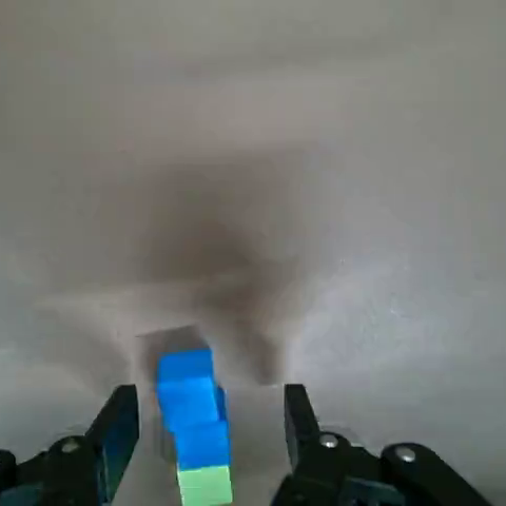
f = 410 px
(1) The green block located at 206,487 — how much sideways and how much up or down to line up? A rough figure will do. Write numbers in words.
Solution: Left: zero inches and down: one inch
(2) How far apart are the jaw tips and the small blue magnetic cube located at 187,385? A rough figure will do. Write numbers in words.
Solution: One inch
